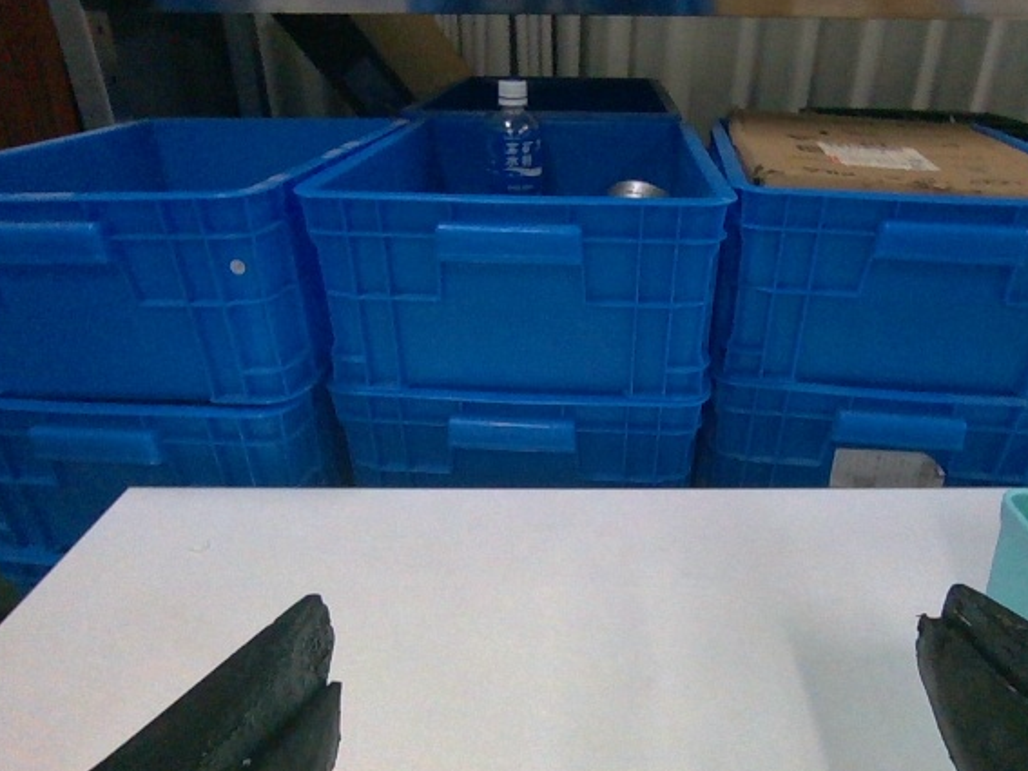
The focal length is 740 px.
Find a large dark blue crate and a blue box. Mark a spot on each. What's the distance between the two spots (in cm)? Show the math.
Large dark blue crate: at (575, 289), depth ~ 54.4 cm
Blue box: at (147, 271), depth ~ 51.3 cm
Offset across the image ~ 30.1 cm
Depth offset = 54.4 - 51.3 = 3.1 cm
Straight-line distance = sqrt(offset across the image**2 + depth offset**2) = sqrt(30.1**2 + 3.1**2) = 30.3 cm
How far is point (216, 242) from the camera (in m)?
0.500
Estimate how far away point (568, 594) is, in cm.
47.3
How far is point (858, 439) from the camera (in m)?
0.621
